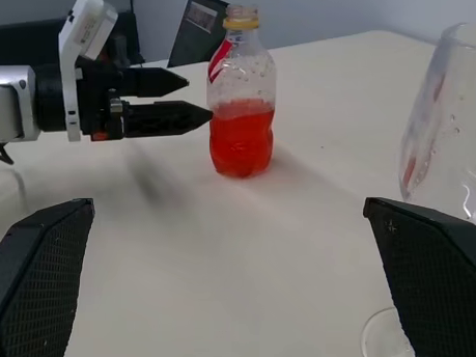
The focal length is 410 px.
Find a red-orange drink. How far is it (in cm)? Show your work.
Location: (242, 137)
Edge pixels: (240, 177), (242, 100)
Apparent size = sqrt((242 - 240)^2 + (177 - 100)^2) = 77 px
True size: about 7.8 cm
Distance = focal length * true size / apparent size = 410 * 7.8 / 77 = 41.5 cm
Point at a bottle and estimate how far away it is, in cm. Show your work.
Location: (242, 67)
Edge pixels: (242, 6), (242, 176)
Apparent size = 176 - 6 = 170 px
True size: about 16.1 cm
Distance = focal length * true size / apparent size = 410 * 16.1 / 170 = 38.8 cm
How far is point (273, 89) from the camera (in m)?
0.396
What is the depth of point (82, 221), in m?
0.094
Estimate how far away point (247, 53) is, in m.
0.371
